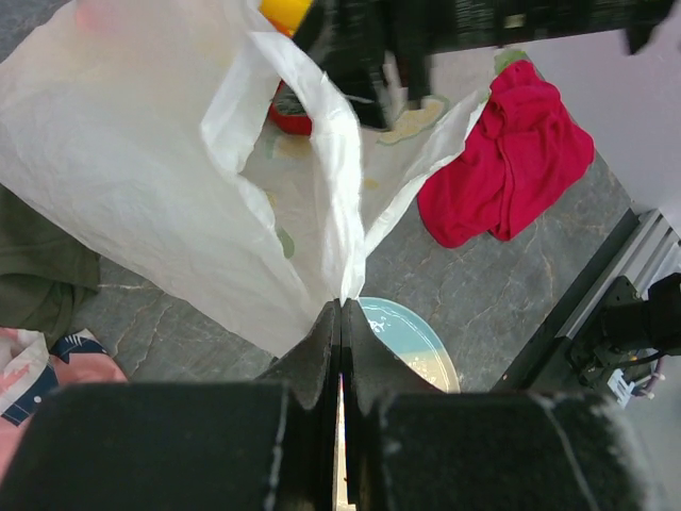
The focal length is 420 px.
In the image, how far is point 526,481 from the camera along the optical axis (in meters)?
0.03

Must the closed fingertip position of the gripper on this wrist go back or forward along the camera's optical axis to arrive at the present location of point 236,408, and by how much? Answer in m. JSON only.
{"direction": "back", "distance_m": 0.117}

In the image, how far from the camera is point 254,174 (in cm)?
43.7

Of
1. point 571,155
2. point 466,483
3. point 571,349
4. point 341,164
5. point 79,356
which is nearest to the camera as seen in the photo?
point 466,483

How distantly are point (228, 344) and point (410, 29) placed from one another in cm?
29.8

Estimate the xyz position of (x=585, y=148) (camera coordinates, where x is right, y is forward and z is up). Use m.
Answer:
(0.388, 0.669, 0.175)

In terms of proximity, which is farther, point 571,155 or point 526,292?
point 571,155

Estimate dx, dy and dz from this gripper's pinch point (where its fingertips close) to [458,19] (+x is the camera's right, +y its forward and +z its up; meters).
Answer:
(0.054, 0.043, 0.129)

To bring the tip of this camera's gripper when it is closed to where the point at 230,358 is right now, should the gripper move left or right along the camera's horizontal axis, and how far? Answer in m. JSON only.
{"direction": "left", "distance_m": 0.103}

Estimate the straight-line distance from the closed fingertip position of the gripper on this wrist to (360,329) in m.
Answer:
0.04

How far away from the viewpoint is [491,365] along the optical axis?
0.50 meters

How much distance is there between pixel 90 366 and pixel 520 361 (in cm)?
46.6

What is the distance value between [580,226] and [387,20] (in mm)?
574

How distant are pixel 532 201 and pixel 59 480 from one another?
64.1 centimetres

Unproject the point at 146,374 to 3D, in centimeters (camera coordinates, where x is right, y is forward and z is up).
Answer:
(-16.7, 34.6, -9.8)

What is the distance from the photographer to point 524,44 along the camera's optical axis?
739 millimetres

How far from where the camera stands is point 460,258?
0.52 m

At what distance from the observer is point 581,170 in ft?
2.16

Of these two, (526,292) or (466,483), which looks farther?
(526,292)

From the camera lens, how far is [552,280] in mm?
583

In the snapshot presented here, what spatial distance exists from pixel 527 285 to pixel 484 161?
17.7 cm

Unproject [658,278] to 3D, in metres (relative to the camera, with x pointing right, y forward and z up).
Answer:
(0.521, 0.689, -0.036)

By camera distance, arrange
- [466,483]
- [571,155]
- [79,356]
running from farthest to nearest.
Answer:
[571,155]
[79,356]
[466,483]

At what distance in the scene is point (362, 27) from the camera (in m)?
0.19

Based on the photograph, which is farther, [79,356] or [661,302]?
[661,302]

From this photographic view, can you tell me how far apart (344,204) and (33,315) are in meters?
0.28

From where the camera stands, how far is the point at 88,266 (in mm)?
332
